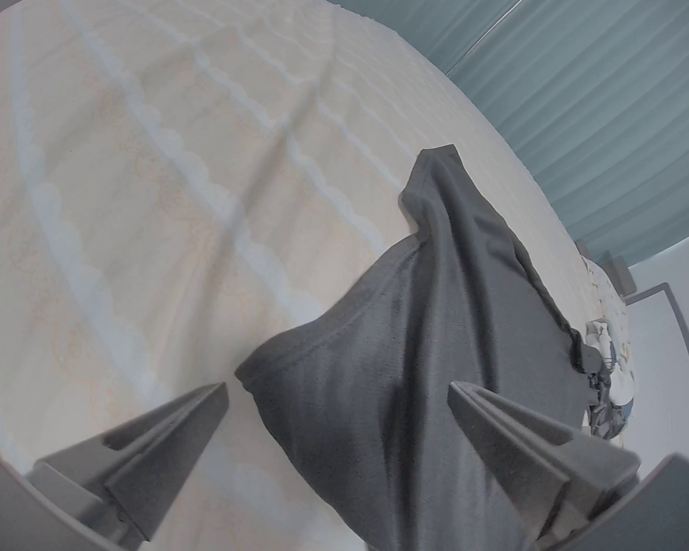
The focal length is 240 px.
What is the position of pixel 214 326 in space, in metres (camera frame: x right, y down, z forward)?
(-0.053, 0.021, 0.092)

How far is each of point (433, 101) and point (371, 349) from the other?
545 millimetres

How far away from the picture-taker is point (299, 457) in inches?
3.42

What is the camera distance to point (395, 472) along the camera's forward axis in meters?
0.104

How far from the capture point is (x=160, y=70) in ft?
0.382

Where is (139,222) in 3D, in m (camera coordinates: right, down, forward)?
(-0.094, -0.024, 0.089)

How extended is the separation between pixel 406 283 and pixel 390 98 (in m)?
0.293

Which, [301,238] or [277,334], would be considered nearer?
[277,334]

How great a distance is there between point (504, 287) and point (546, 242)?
1.420ft

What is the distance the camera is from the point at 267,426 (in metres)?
0.087

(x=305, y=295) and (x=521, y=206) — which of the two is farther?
(x=521, y=206)

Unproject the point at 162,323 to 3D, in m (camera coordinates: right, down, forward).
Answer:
(-0.073, 0.020, 0.082)

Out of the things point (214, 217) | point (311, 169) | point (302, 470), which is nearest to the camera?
point (302, 470)

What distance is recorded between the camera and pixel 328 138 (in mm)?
180

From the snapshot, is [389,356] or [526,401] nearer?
[389,356]

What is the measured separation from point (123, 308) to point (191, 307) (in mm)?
29

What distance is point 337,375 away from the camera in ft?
0.359

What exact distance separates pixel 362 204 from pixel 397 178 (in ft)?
0.214

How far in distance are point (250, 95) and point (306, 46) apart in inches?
7.06

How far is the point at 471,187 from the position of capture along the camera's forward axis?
0.946 ft

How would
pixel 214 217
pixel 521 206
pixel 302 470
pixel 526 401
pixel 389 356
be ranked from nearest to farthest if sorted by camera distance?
pixel 302 470
pixel 214 217
pixel 389 356
pixel 526 401
pixel 521 206

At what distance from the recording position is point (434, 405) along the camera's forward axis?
0.416ft

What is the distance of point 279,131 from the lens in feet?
0.494
